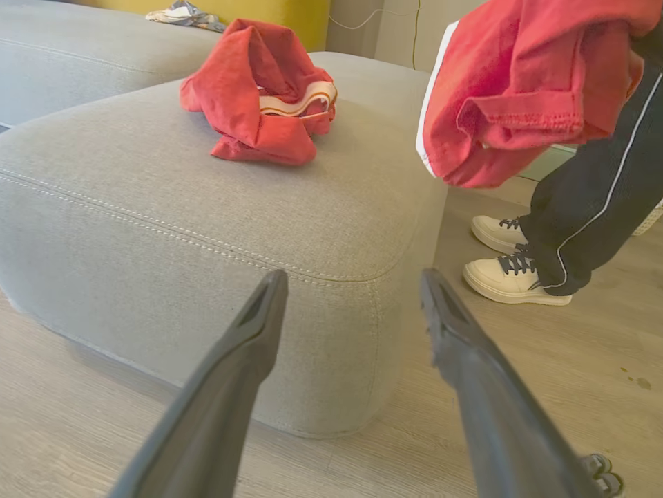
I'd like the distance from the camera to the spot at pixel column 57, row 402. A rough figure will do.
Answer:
52 centimeters
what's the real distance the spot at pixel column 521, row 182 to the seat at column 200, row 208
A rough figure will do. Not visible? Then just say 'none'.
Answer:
139 centimeters
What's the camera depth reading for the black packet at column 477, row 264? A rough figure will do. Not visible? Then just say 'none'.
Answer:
none
